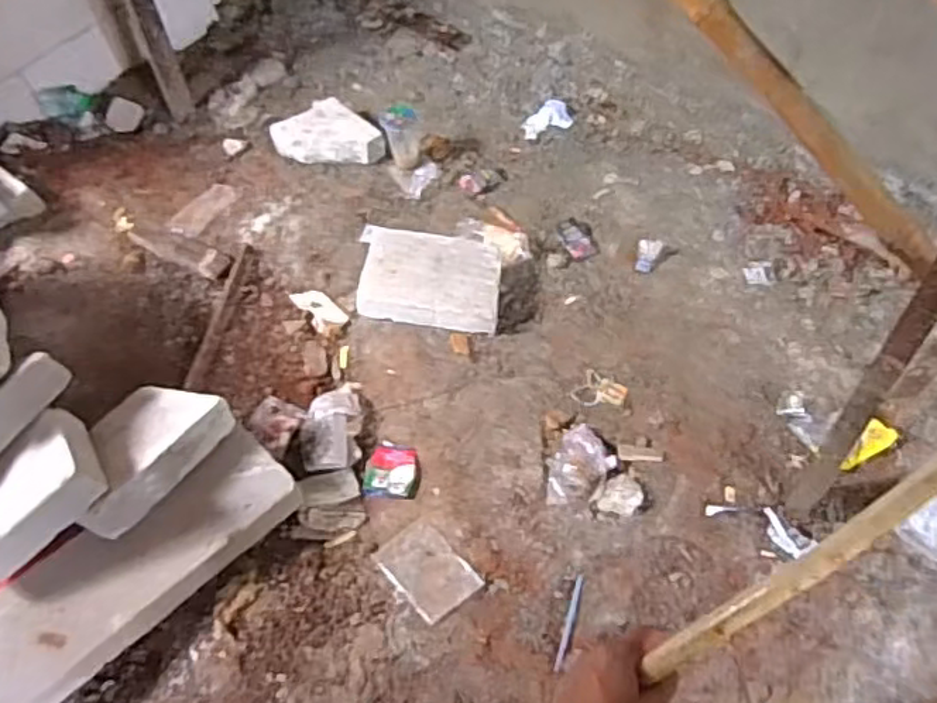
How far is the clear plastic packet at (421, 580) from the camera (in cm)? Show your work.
Edges: (394, 536), (459, 605)
Physical size ≈ 16.8 cm
Apparent size = √((459 - 394)² + (605 - 536)²) = 95 px
Focal length ≈ 820 px
Depth = focal length · physical size / apparent size = 820 · 16.8 / 95 = 145.0 cm
